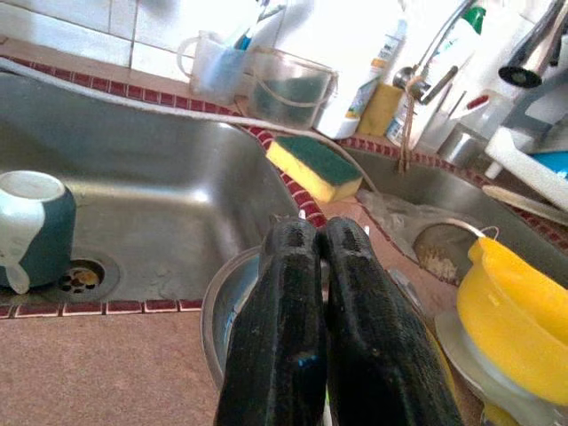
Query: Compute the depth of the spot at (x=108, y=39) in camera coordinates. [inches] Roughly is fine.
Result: 18
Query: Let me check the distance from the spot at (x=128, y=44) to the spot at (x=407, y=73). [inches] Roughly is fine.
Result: 18
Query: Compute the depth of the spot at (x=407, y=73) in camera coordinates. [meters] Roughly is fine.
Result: 0.63
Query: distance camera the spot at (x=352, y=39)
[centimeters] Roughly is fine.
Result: 50
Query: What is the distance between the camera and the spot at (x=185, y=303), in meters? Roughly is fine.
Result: 0.22
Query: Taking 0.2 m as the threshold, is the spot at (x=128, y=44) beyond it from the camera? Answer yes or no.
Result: Yes.
